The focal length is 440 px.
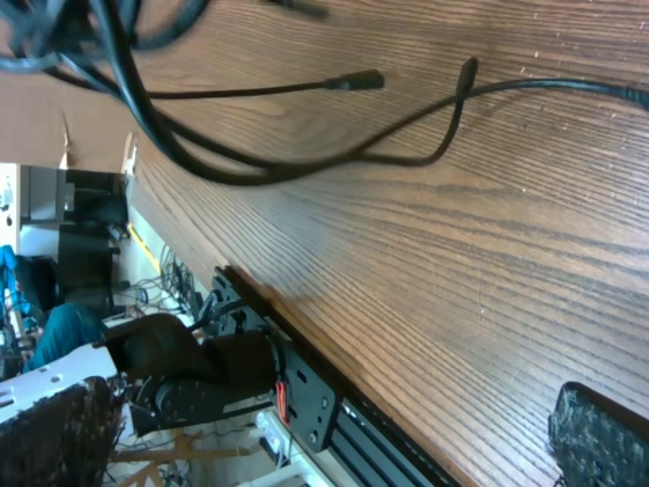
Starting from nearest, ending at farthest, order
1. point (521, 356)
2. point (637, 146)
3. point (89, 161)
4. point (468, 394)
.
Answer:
1. point (637, 146)
2. point (521, 356)
3. point (468, 394)
4. point (89, 161)

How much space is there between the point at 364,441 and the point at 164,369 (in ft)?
0.548

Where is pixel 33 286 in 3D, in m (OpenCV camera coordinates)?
(-2.145, 0.314, 3.305)

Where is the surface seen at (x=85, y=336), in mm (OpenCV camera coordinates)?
(-976, 380, 1832)

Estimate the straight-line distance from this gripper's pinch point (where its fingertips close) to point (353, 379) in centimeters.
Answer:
30.6

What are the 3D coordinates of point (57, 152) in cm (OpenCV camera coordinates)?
(-46.2, -15.9, 77.5)

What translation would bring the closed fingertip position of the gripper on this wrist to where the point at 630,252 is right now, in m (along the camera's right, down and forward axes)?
(0.156, -0.030, 0.126)

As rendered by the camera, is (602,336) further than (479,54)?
No

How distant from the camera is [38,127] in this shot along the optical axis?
0.743m

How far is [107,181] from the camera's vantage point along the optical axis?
12.233 ft

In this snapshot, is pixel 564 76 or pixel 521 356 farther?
pixel 521 356

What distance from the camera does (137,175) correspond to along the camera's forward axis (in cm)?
83.1

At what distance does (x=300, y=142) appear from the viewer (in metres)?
0.435

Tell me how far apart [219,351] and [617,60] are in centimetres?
35.6

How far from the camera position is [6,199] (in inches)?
141.88

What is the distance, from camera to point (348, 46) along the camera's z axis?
0.378 m

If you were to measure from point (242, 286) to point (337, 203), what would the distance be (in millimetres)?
185

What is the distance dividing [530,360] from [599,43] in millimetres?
184

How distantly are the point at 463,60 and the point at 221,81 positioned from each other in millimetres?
359

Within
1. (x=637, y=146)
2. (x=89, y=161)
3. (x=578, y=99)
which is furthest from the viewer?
(x=89, y=161)

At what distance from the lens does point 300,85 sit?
0.432 metres

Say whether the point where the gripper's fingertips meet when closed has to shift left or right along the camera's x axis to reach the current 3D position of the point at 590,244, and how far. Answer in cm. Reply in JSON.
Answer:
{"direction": "right", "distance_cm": 14.4}

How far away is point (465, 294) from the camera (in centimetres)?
29.8

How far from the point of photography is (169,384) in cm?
33.9

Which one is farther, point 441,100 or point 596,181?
point 441,100

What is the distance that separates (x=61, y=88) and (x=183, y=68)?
0.240 meters

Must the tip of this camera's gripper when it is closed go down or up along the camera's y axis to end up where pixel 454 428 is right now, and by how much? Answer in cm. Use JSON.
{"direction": "down", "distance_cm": 9.7}
